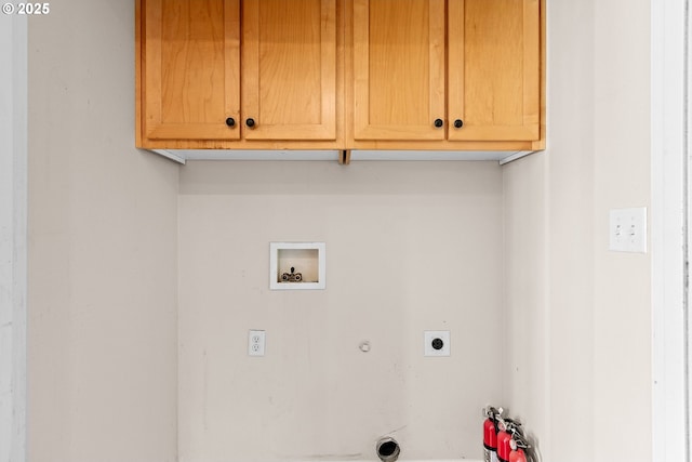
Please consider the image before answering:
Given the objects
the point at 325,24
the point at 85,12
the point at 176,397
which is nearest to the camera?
the point at 85,12

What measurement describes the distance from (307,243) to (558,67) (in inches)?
42.1

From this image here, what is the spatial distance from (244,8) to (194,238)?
0.88 metres

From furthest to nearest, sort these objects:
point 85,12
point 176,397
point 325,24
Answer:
point 176,397
point 325,24
point 85,12

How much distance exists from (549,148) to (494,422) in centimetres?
101

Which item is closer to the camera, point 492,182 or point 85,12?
point 85,12

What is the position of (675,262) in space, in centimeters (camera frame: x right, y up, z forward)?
(64, -6, 80)

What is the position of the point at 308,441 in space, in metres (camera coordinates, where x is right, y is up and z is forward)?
(-0.15, -0.87, 1.70)

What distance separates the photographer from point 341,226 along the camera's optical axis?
1.70 metres

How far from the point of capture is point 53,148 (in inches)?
36.8

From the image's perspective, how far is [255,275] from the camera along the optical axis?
66.7 inches

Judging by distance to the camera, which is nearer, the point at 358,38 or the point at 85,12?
the point at 85,12

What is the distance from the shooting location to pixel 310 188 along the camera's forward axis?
1700 mm

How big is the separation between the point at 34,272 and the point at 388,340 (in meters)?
1.23

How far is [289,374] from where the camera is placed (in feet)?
5.57

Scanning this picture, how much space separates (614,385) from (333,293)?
3.28 feet

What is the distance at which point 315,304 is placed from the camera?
170 centimetres

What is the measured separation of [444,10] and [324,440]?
167cm

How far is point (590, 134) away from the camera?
109 centimetres

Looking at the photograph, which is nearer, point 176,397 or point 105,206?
point 105,206

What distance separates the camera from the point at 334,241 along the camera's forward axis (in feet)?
5.58

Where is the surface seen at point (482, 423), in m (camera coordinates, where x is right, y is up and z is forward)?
(0.57, -0.80, 1.71)

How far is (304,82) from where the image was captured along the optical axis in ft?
4.42
